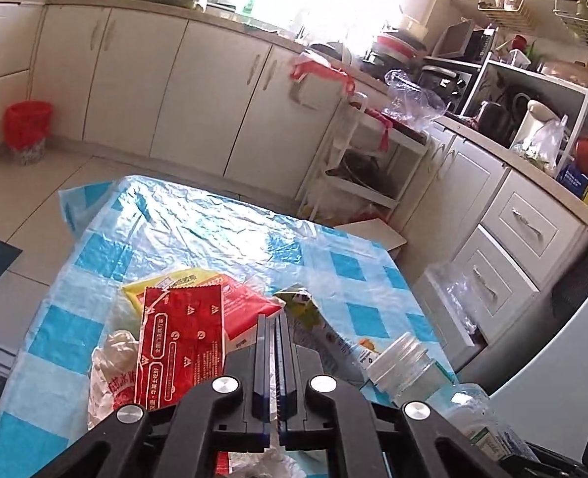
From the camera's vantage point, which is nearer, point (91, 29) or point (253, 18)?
point (91, 29)

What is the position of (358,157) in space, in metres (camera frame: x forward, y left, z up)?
(1.321, -0.295, 0.363)

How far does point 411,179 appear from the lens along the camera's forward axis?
1.282 metres

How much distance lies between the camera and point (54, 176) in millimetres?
983

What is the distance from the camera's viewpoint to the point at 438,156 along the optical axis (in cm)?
114.0

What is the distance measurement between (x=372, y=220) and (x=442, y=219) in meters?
0.293

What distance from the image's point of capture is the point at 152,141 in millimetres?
1251

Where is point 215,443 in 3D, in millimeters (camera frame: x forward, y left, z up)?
(61, 18, -50)

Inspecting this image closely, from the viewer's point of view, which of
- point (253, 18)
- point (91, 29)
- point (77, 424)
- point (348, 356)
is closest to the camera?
point (77, 424)

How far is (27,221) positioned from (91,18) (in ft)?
3.033

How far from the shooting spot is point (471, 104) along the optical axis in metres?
1.189

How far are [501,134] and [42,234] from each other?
182.9 cm

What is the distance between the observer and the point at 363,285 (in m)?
0.462

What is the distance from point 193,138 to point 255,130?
0.286 m

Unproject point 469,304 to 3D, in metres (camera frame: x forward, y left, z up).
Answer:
(0.820, -0.548, -0.195)

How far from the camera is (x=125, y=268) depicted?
0.942 feet

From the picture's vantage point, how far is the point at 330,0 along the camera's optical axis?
4.658ft

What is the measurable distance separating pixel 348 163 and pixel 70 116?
1.335m

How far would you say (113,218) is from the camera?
335 millimetres

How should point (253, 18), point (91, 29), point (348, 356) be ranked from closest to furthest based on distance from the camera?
point (348, 356) → point (91, 29) → point (253, 18)

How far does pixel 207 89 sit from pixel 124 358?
1247mm

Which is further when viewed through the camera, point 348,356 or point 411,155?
point 411,155

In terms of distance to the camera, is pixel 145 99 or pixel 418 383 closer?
pixel 418 383
